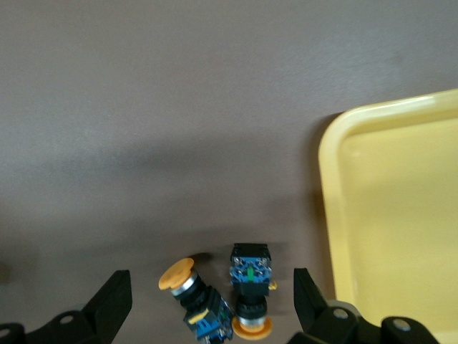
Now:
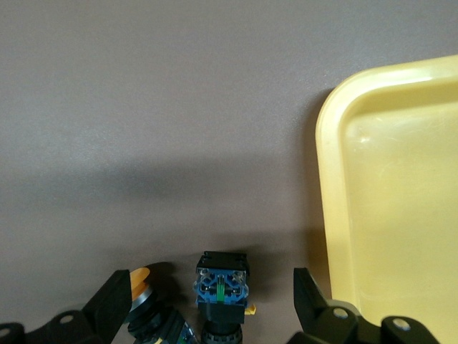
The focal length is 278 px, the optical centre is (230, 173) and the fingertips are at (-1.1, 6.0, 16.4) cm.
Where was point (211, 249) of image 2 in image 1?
[239, 241]
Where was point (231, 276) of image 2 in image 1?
[258, 262]
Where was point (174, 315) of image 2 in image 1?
[213, 292]
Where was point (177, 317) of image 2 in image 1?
[216, 294]
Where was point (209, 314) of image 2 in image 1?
[242, 290]
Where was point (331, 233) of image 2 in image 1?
[332, 228]
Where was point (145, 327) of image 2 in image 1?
[194, 302]
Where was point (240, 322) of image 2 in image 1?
[265, 295]
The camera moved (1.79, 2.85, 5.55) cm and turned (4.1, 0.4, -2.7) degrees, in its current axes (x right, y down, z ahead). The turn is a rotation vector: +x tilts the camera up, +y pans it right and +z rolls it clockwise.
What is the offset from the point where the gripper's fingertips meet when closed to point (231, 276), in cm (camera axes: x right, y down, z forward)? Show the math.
Same point in image 1: (258, 262)
Lens distortion: small
With the camera's turn undone = (258, 262) rotated by (-4.1, -0.4, 2.7) degrees = (252, 286)
Shift in x = 252 - 231 = 21 px
Pixels from centre = 252 - 230 = 22 px
Depth = (focal length * move right - pixels from centre * move ahead) / shift = (278 * 1.79 - 22 * 5.55) / 21 = (497.62 - 122.1) / 21 = 375.52 / 21 = 17.9 cm
Right of the camera = (x - centre x) * depth / focal length = (231 - 230) * 17.9 / 278 = 0.1 cm
Down from the camera = (y - centre y) * depth / focal length = (276 - 173) * 17.9 / 278 = 6.6 cm
Offset = (right, down, depth) - fingertips = (0.1, 6.6, 17.9) - (-1.1, 6.0, 16.4) = (1.2, 0.6, 1.5) cm
Would closing now pinch that exact spot? maybe
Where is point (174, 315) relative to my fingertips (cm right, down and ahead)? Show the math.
Same point in image 1: (213, 292)
Lens distortion: small
With the camera's turn undone = (213, 292) rotated by (-4.1, -0.4, 2.7) degrees = (204, 315)
Shift in x = 204 - 174 = 30 px
Pixels from centre = 204 - 230 = -26 px
Depth = (focal length * move right - pixels from centre * move ahead) / shift = (278 * 1.79 - (-26) * 5.55) / 30 = (497.62 - (-144.3)) / 30 = 641.92 / 30 = 21.4 cm
Right of the camera ~ -4.3 cm
Down from the camera ~ 11.1 cm
Offset = (right, down, depth) - fingertips = (-4.3, 11.1, 21.4) - (-1.1, 6.0, 16.4) = (-3.2, 5.1, 5.0) cm
Would closing now pinch that exact spot? no
